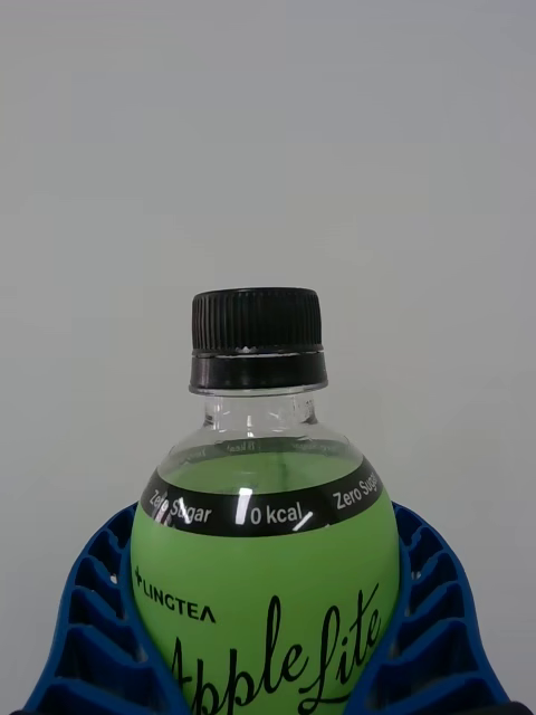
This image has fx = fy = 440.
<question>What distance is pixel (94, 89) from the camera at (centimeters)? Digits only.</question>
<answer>29</answer>
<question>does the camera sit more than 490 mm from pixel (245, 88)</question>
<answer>No</answer>
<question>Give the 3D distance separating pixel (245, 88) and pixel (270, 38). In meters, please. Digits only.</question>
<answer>0.04</answer>
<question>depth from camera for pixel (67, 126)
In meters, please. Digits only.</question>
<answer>0.29</answer>
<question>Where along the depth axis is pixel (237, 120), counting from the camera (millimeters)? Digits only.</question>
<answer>277</answer>
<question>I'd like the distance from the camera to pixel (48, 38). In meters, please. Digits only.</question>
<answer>0.30</answer>
